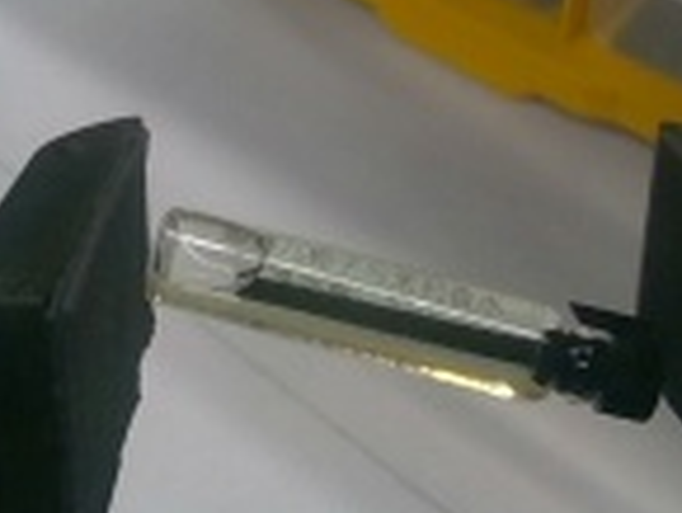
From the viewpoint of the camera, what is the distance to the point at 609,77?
0.30 metres

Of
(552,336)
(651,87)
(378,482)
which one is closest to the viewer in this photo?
(552,336)

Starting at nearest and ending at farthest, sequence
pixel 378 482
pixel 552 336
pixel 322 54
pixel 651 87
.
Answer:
pixel 552 336
pixel 378 482
pixel 651 87
pixel 322 54

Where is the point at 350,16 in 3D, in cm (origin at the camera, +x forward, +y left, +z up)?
(35.2, -0.3, 8.4)

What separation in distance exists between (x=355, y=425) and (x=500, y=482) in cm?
3.8

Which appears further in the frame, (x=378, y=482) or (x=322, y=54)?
(x=322, y=54)

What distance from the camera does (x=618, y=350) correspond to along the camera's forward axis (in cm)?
8.7

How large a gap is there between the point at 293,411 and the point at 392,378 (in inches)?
1.05

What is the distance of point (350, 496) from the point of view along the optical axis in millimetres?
251

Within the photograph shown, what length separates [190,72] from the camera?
0.34 meters

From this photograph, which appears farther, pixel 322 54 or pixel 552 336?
pixel 322 54

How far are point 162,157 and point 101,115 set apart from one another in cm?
3.0

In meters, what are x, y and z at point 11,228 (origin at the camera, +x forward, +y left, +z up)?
(0.079, 0.026, 0.002)

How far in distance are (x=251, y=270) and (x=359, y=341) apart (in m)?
0.01

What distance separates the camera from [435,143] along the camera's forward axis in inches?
12.41

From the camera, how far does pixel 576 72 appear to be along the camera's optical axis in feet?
0.98

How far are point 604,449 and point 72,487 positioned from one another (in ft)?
0.66

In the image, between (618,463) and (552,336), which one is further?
(618,463)

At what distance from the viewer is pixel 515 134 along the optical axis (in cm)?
31.6

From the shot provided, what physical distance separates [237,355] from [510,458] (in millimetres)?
75

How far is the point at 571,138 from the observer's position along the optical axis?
0.31 meters

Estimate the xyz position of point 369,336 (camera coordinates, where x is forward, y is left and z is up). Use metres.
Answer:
(0.086, -0.002, -0.006)

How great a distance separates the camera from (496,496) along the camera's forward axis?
0.818 feet
